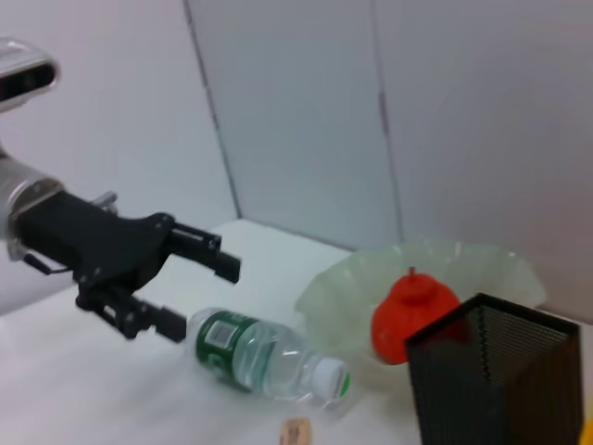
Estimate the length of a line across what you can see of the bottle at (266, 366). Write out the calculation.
Actual span ≈ 6.4 cm
Edges: (259, 394), (277, 323)
Apparent span = √((277 − 259)² + (394 − 323)²) = 73 px
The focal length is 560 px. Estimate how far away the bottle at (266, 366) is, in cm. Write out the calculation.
Distance = focal length × actual span ÷ apparent span = 560 × 6.4 ÷ 73 = 49.1 cm
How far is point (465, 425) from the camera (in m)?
0.32
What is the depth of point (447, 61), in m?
0.53
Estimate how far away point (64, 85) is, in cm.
80.8
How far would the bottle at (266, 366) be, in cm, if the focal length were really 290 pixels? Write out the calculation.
Distance = focal length × actual span ÷ apparent span = 290 × 6.4 ÷ 73 = 25.4 cm
